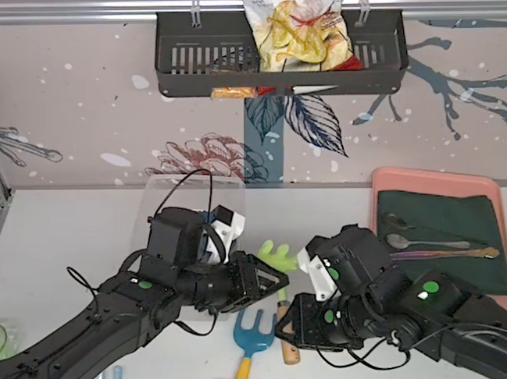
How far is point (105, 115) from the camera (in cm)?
115.1
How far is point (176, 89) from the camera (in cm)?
92.9
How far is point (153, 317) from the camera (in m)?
0.637
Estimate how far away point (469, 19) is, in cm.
102.0
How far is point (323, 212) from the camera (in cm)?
121.0
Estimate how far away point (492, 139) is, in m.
1.221
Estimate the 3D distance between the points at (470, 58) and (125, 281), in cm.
80.6
